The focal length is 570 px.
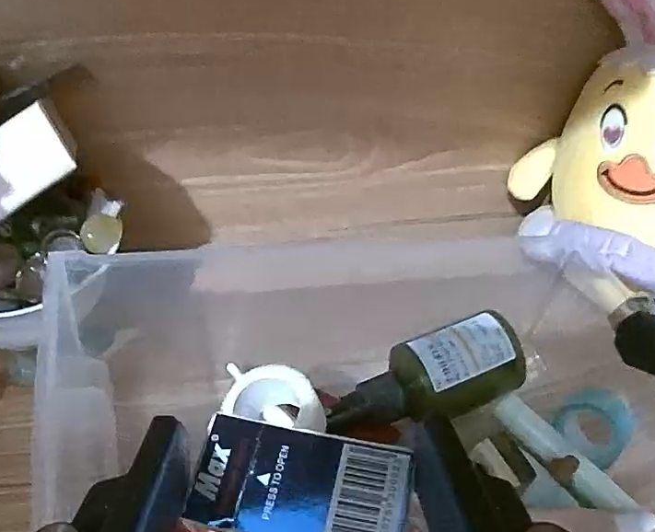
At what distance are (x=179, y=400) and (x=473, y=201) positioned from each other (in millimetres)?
266

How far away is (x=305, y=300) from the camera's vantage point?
251 millimetres

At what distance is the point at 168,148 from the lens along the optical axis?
1.001 feet

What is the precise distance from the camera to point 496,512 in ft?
0.271

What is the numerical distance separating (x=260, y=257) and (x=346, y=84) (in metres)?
0.147

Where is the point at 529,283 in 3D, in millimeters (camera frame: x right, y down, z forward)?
(111, 9, 298)

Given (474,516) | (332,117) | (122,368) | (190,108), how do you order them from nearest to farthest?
(474,516) < (122,368) < (190,108) < (332,117)

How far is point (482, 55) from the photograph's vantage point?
0.340m

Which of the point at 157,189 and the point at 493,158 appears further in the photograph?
the point at 493,158

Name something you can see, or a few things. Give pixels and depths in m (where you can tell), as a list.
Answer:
- dark green bottle (456, 375): 0.235 m
- small blue Max box (304, 490): 0.113 m
- teal tape ring (590, 425)
- white tape roll (272, 398): 0.212 m
- clear plastic bin (120, 319)

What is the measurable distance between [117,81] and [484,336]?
0.726 ft

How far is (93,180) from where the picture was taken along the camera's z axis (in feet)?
0.895

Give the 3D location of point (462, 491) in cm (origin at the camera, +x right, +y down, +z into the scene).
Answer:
(2.3, 3.8, 8.8)

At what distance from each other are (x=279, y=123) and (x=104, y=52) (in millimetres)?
109

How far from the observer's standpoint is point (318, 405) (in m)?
0.207

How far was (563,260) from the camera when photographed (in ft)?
0.975

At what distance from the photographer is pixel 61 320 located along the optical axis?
0.182m

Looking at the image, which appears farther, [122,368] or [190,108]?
[190,108]
